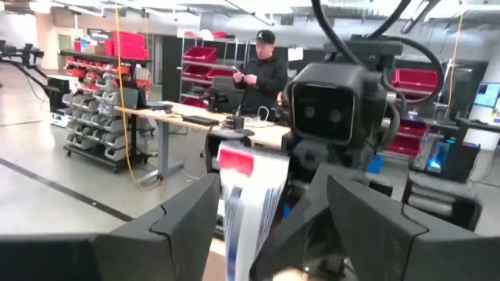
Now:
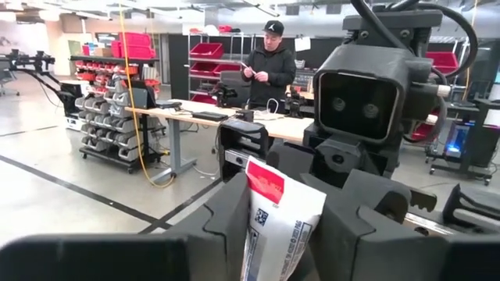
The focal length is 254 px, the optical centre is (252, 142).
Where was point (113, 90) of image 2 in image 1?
[103, 88]
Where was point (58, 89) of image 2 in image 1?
[45, 83]
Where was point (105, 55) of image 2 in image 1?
[97, 53]
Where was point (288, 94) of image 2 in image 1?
[279, 103]
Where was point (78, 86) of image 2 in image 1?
[66, 81]
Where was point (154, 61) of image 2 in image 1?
[146, 61]
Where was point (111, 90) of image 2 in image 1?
[101, 88]
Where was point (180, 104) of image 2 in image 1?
[171, 106]
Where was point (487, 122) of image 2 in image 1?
[466, 140]
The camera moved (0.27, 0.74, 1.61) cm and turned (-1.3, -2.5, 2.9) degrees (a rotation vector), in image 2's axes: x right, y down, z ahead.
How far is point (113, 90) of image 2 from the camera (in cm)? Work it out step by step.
In image 1: (103, 88)
Lens distortion: small
Without the rotation = (103, 88) rotated by (1.3, 2.5, -2.9) degrees = (114, 91)
Disparity in x = 114 - 113 = 1 px, too small to triangulate
Depth by eye ≈ 257.3 cm
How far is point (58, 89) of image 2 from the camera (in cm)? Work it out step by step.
In image 1: (45, 83)
Lens distortion: small
Without the rotation = (45, 83) rotated by (1.3, 2.5, -2.9) degrees = (59, 89)
Disparity in x = 59 - 58 = 1 px, too small to triangulate
Depth by eye ≈ 373.3 cm
